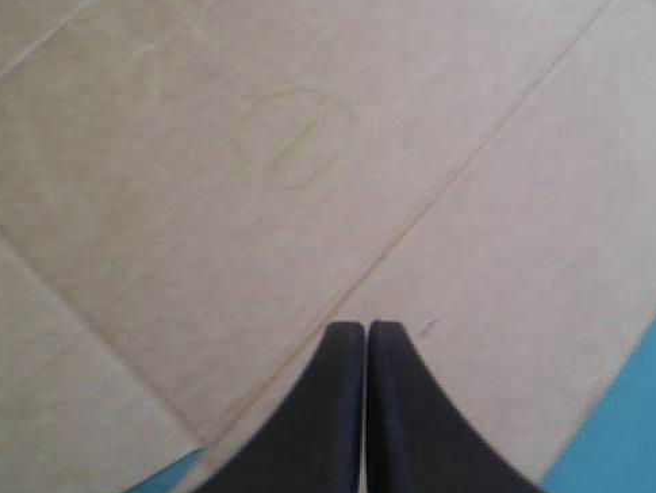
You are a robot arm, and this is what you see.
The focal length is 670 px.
How far away from the viewer does the surface at (x=617, y=176) sit in centimetres?
30.6 cm
distance from camera to the surface at (x=286, y=392) in centimetres?
26.6 cm
Does the surface at (x=436, y=316) lie beyond 40 cm of the camera?
No
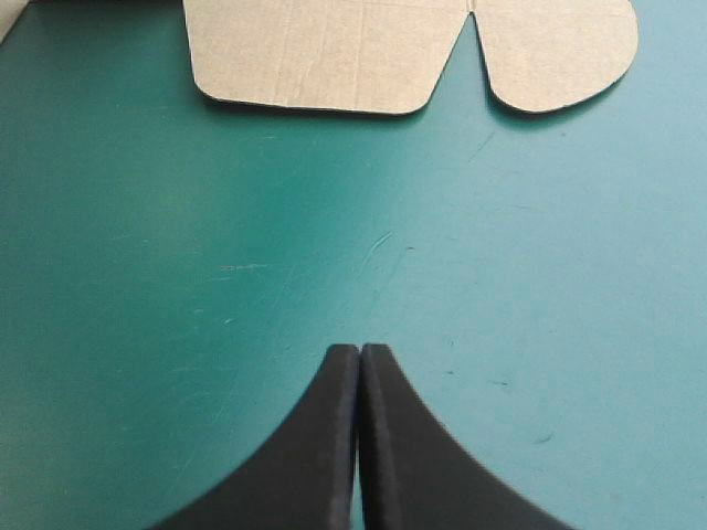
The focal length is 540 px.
How far away from the viewer does the surface at (x=622, y=310) sit in centimetres?
21.9 cm
distance from camera to the surface at (x=390, y=77) in centimetres?
28.8 cm
Does the surface at (x=525, y=104) lie beyond 60 cm of the camera?
No
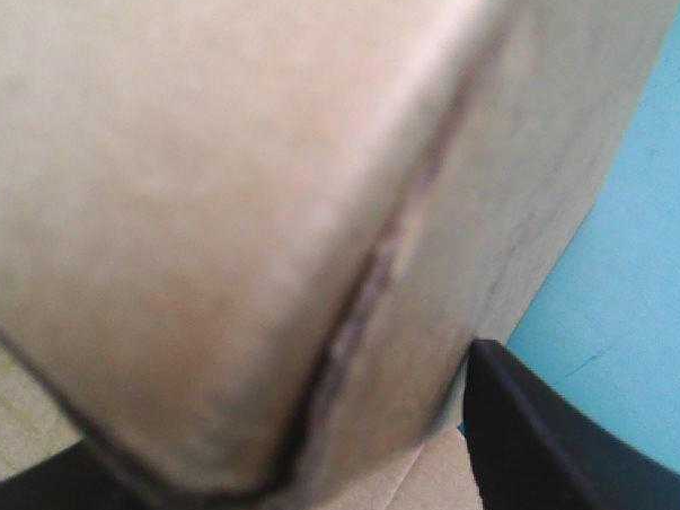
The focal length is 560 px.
How far away from the viewer does the surface at (x=36, y=453) sit in centimetres?
26.5 cm
distance from camera to the surface at (x=475, y=425) in centimetres?
11.4 cm
Does the surface at (x=585, y=263) lie beyond 10 cm of the camera?
Yes
